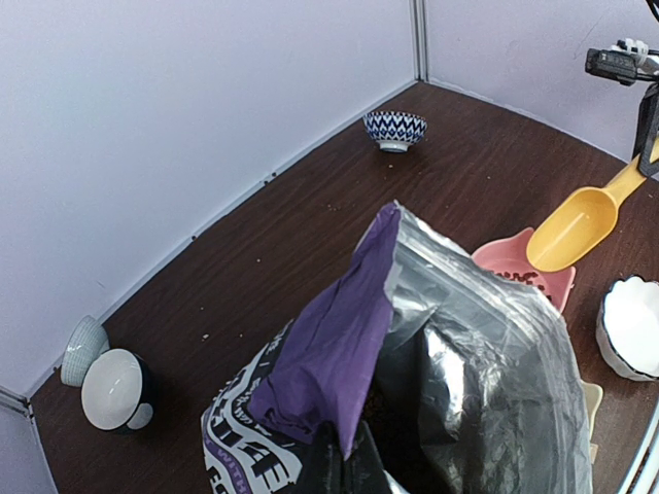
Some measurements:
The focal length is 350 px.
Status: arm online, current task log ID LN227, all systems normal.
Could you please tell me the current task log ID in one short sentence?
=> The current task log ID is LN227.
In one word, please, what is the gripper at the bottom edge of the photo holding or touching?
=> Bag
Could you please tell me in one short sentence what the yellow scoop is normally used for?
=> It is used for scooping up and transferring loose or dry items.
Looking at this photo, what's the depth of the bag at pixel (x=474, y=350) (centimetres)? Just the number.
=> 17.3
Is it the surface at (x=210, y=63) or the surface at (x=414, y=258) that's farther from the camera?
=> surface at (x=210, y=63)
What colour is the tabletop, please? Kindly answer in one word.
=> Brown
